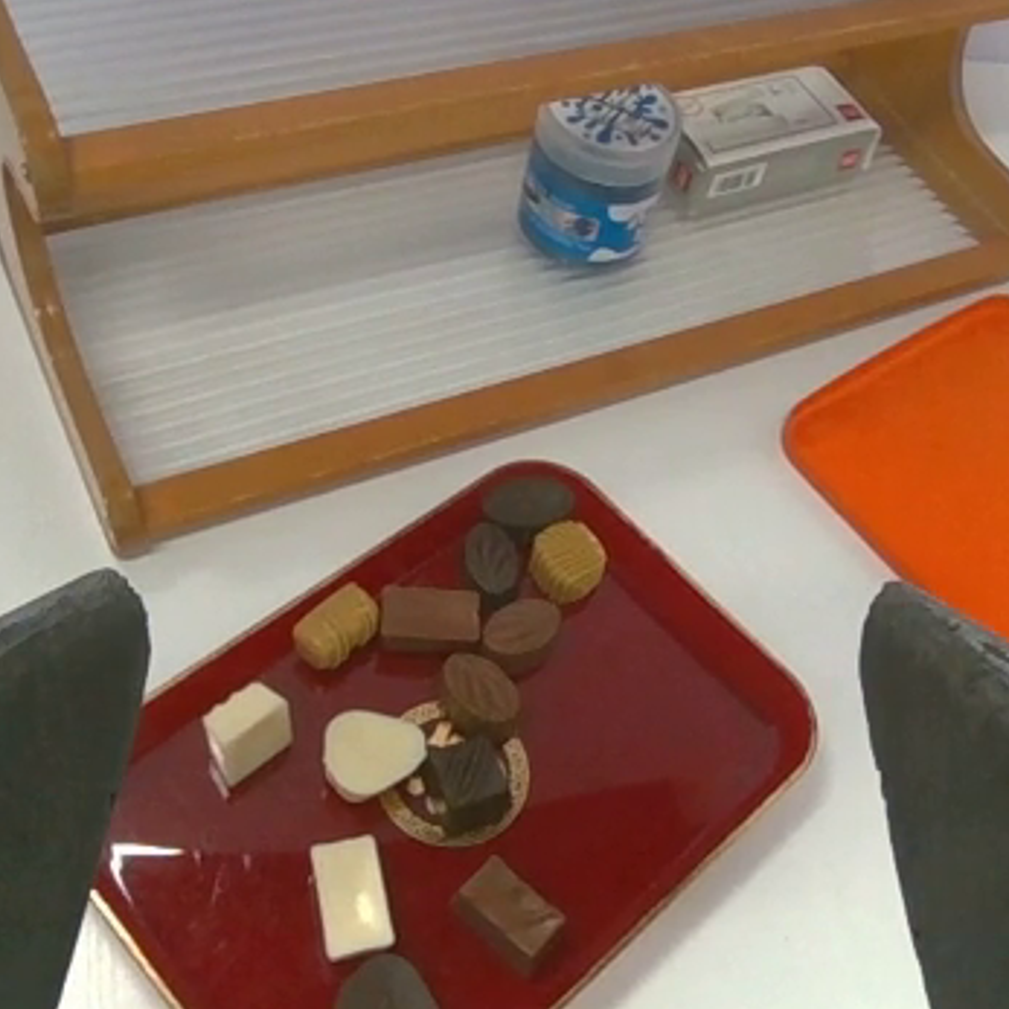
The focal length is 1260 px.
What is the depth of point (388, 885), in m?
0.417
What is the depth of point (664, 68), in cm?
47.2
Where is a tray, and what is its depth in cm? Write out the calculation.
Position in the image: (667, 734)
Opposite edges: (259, 627), (594, 971)
Apparent size = √((594 − 259)² + (971 − 627)²) = 480 px
Real size ≈ 16.6 cm
Depth = focal length × real size ÷ apparent size = 1260 × 16.6 ÷ 480 = 43.6 cm
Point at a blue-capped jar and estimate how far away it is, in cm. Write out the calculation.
Position in the image: (609, 138)
Opposite edges: (531, 153), (661, 186)
Apparent size = √((661 − 531)² + (186 − 153)²) = 134 px
Real size ≈ 6.0 cm
Depth = focal length × real size ÷ apparent size = 1260 × 6.0 ÷ 134 = 56.4 cm
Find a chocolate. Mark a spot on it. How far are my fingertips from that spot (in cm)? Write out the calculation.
Where the fingertips would meet: pixel (496, 600), depth ≈ 14.9 cm
Chocolate: pixel (504, 911), depth ≈ 40.5 cm
Ahead = object depth − fingertip depth = 40.5 − 14.9 = 25.6 cm
Right of the fingertips ≈ -0.8 cm
Down from the fingertips ≈ 13.1 cm
Distance = √(ahead² + right² + down²) = √(25.6² + (-0.8)² + 13.1²) = 28.8 cm
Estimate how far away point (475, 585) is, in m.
0.484
